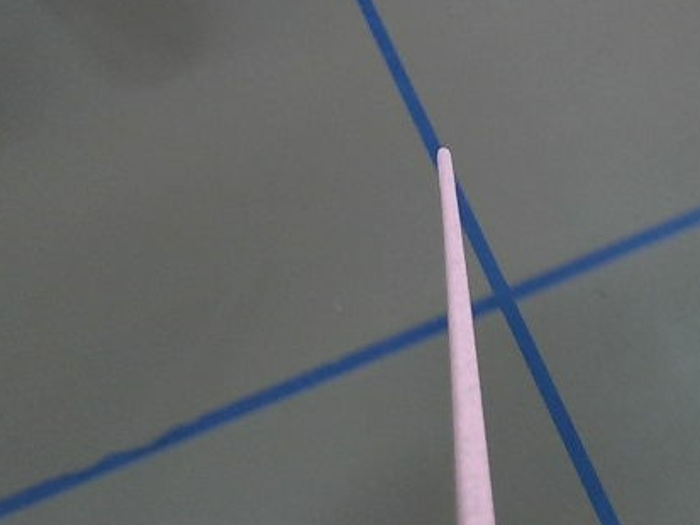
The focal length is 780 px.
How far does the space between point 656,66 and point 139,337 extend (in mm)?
385

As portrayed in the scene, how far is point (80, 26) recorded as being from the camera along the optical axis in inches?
22.34

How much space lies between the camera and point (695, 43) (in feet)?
1.697

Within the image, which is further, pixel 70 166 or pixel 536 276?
pixel 70 166

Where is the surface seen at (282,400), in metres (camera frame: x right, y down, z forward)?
(-0.041, 0.083, 0.486)

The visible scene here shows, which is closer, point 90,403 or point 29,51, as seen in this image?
point 90,403

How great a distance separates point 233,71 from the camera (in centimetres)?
54.6

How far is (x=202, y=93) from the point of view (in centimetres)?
54.4

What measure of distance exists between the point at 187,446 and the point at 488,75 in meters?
0.308

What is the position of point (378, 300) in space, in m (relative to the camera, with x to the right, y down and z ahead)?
(0.018, 0.024, 0.496)

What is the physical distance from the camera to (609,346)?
0.474 m

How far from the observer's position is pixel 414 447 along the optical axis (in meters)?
0.472

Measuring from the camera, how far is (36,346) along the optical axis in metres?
0.511

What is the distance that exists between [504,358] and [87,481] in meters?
0.259

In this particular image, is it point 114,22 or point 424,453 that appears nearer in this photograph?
point 424,453

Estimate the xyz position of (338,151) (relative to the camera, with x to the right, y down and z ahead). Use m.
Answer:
(-0.008, -0.074, 0.523)

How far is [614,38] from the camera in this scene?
52.4 cm

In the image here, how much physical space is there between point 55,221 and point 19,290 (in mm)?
49

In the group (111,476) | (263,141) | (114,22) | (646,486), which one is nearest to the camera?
(646,486)

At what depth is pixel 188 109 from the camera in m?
0.542

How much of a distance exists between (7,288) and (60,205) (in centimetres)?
6.2

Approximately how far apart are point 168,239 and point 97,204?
0.182 ft

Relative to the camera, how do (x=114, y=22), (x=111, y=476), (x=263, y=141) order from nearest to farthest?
(x=111, y=476) → (x=263, y=141) → (x=114, y=22)
